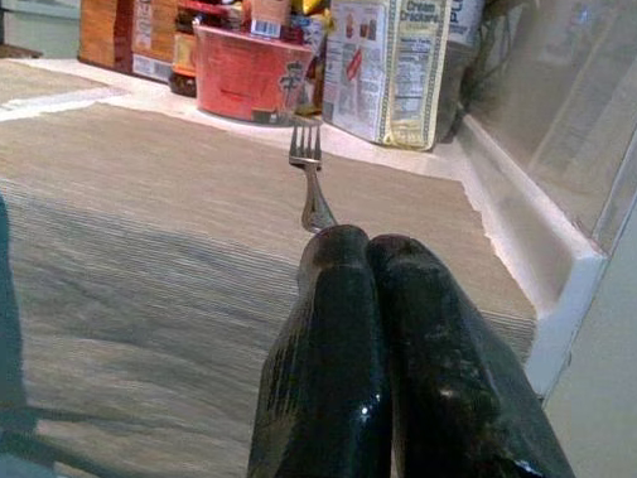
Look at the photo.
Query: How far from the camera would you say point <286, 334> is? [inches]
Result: roughly 2.8 inches
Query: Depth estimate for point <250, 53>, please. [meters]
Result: roughly 0.485 meters
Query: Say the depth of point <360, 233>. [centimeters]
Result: roughly 9.3 centimeters
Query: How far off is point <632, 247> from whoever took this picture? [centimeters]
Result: roughly 20.0 centimeters
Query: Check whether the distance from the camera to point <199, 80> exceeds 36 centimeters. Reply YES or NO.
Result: YES
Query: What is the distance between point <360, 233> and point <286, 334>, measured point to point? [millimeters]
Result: roughly 29 millimeters
